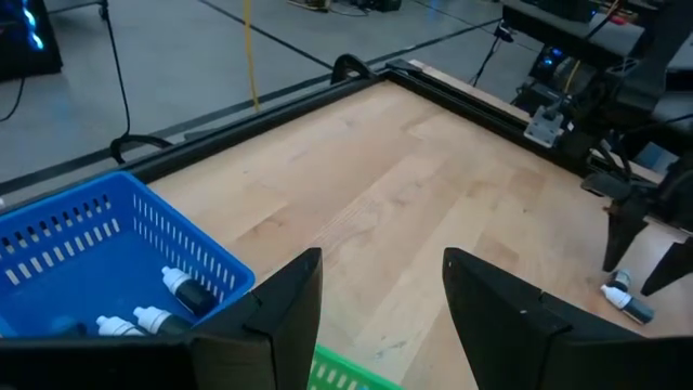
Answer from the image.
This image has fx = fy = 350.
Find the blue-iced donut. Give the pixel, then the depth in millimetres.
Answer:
Blue-iced donut not visible
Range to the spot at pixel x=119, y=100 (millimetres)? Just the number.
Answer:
1848
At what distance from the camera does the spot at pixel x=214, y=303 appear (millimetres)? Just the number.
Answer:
260
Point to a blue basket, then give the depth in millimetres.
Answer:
x=120, y=249, 286 millimeters
